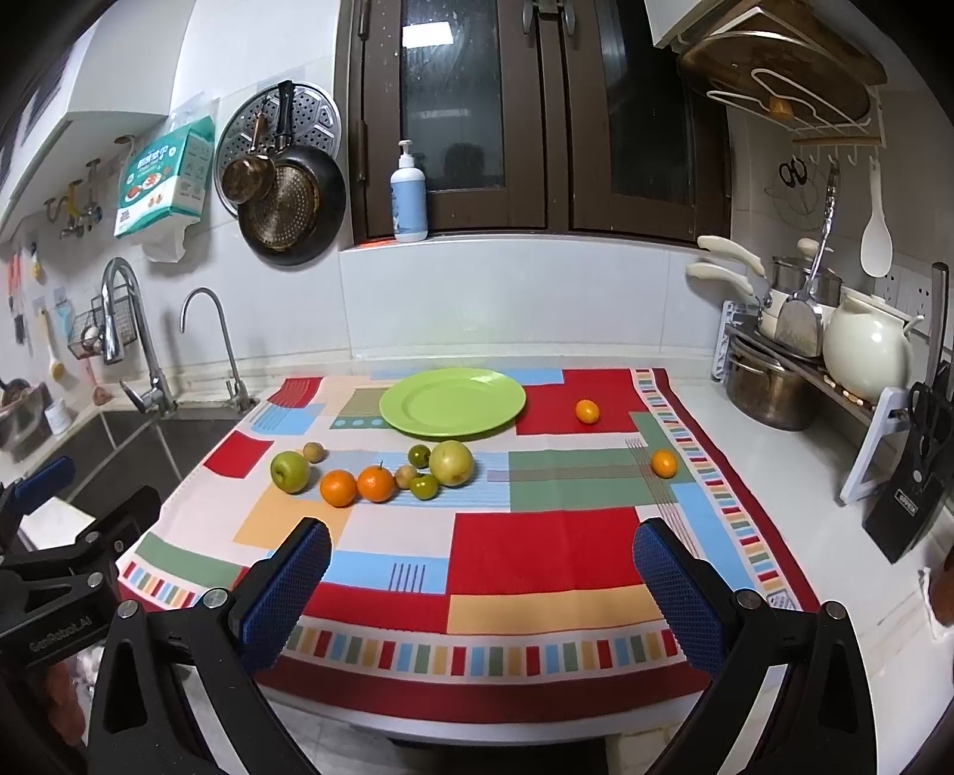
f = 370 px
Drawing a vertical line through the green apple at column 290, row 471, how many of the pale apple at column 451, row 462 and the green apple at column 290, row 471 lie strictly to its right in the picture: none or one? one
If this photo were printed and then turned round through a full circle, which side would the green apple at column 290, row 471 be on, right or left? left
